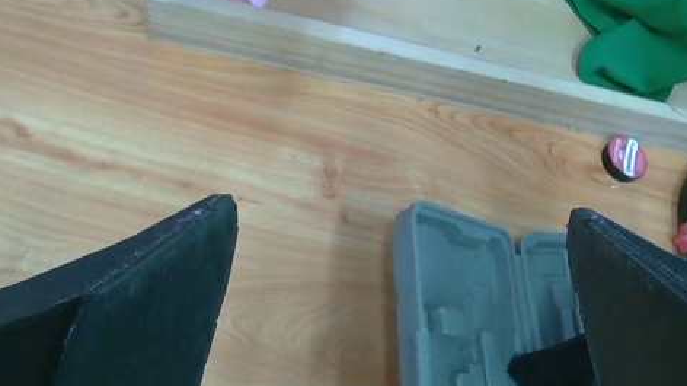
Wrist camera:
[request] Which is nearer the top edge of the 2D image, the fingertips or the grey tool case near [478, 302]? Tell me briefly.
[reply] The fingertips are closer to the top edge than the grey tool case near [478, 302].
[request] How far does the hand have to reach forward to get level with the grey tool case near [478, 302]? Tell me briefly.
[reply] The grey tool case near [478, 302]: 9 centimeters.
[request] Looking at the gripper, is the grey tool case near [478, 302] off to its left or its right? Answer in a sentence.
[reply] That's right.
